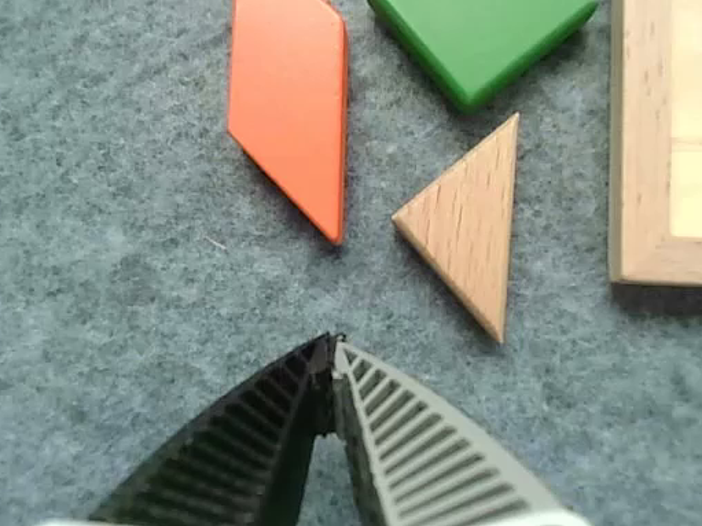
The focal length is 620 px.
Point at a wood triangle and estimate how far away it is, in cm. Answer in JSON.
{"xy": [470, 227], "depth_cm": 12.9}
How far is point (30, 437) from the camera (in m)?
0.14
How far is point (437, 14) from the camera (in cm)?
13.3
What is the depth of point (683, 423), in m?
0.13
